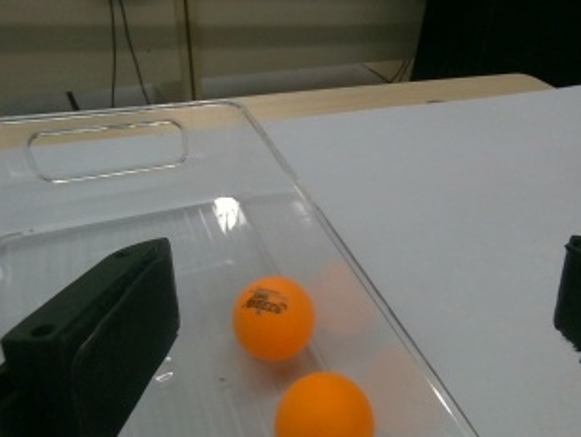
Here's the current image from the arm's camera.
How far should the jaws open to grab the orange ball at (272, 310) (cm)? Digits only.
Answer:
3.7
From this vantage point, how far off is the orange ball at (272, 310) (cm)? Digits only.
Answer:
18.3
